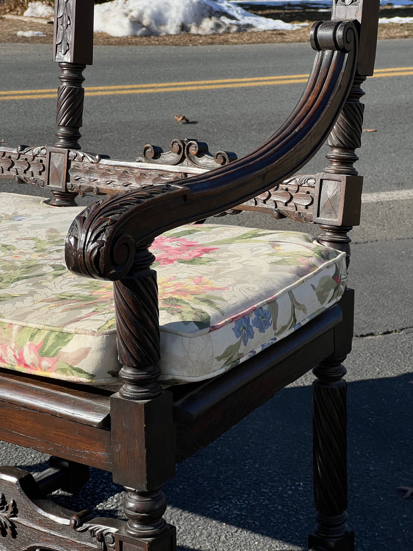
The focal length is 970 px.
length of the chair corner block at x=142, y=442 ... 0.4 feet
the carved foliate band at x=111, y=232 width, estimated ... 0.3 feet
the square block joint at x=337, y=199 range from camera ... 5.9 feet
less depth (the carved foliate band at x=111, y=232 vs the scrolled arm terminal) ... the carved foliate band
